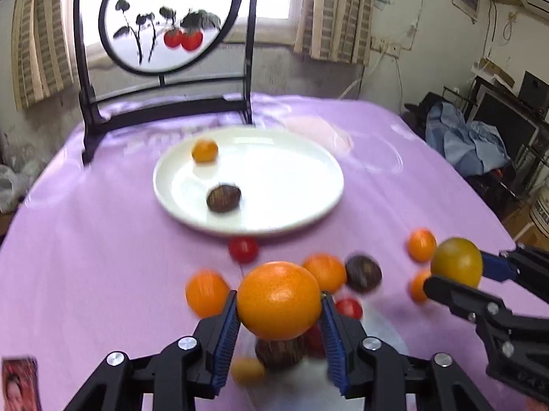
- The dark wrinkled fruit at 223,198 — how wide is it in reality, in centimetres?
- 4.1 cm
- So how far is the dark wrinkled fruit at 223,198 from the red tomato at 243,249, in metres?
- 0.072 m
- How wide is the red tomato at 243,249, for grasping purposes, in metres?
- 0.031 m
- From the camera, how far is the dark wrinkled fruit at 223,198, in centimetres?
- 27.5 cm
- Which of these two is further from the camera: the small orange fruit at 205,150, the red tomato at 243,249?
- the small orange fruit
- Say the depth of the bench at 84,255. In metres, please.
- 0.230 m
